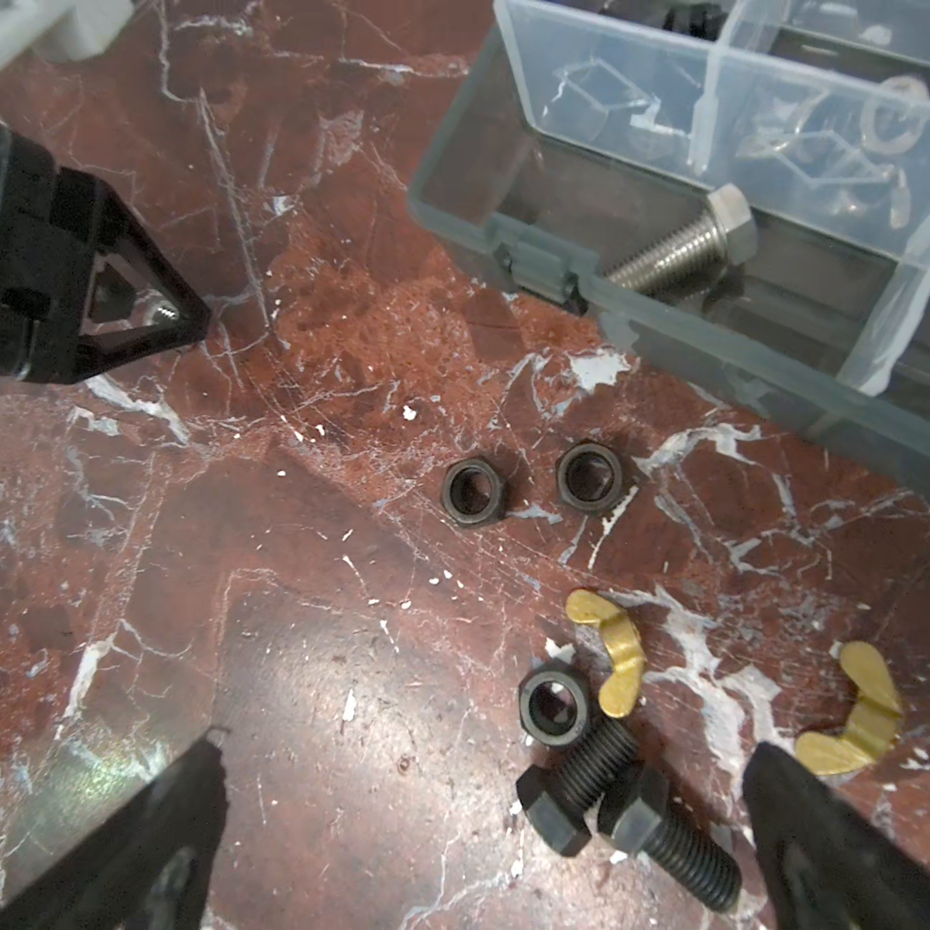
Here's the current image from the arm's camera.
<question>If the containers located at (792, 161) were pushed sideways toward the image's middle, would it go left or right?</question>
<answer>Left</answer>
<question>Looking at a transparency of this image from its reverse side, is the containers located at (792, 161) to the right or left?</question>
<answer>Left</answer>
